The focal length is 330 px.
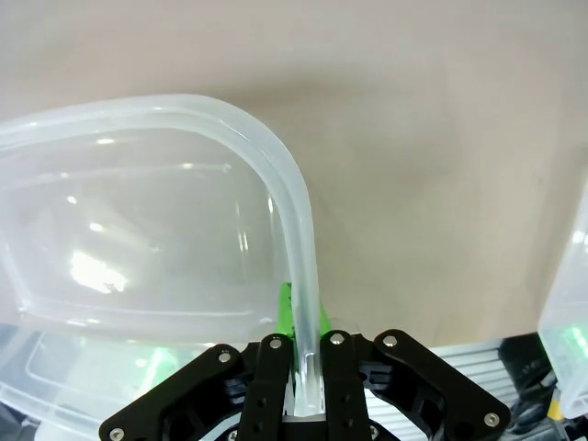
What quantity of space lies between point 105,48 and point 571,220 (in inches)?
14.30

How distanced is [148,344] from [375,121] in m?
0.225

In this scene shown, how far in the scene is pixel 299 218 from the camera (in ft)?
0.372

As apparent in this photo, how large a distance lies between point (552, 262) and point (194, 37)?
31.4cm

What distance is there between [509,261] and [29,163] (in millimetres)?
377

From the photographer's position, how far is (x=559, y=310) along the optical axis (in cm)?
24.5

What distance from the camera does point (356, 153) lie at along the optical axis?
198mm

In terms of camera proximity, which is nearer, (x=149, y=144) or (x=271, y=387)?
(x=271, y=387)

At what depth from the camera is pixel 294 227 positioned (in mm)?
114

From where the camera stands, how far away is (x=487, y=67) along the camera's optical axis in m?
0.170

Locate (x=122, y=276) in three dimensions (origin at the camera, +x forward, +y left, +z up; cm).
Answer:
(21.6, 12.7, -3.6)

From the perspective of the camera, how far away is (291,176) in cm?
11.2

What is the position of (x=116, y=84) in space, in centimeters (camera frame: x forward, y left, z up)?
(17.3, 11.4, 8.8)

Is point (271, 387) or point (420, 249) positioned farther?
point (420, 249)

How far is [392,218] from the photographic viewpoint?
0.213 metres

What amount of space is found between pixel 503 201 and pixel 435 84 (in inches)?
3.78

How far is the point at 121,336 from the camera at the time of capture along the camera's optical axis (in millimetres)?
229

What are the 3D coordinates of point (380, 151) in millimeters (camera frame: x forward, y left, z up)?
(196, -50, 46)

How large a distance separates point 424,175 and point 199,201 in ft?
0.461

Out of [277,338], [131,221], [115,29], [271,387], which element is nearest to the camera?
[271,387]

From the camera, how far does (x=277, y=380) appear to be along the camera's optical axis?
87 millimetres

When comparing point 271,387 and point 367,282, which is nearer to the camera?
point 271,387

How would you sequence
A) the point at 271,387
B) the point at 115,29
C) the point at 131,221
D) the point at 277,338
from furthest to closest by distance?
the point at 131,221 > the point at 115,29 > the point at 277,338 > the point at 271,387
